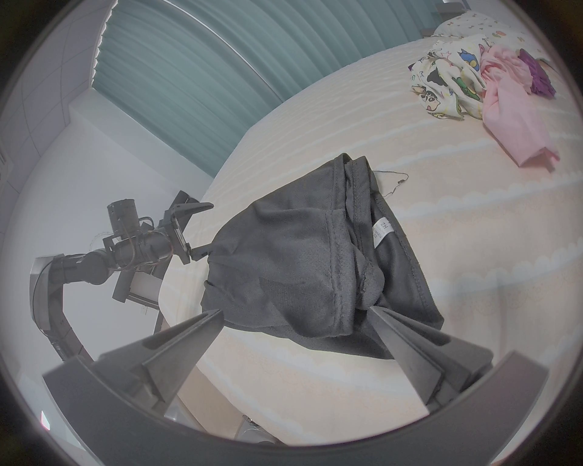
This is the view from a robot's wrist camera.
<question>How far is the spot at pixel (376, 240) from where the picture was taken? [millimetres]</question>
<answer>About 141 millimetres</answer>
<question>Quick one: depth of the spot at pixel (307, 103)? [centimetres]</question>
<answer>About 56.5 centimetres</answer>
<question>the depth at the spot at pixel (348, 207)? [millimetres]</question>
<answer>About 159 millimetres</answer>
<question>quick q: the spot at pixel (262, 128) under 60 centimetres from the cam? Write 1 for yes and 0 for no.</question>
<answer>0</answer>
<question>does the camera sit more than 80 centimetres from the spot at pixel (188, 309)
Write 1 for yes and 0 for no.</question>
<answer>0</answer>
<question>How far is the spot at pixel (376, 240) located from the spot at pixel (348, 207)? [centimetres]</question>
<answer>About 4.5 centimetres</answer>
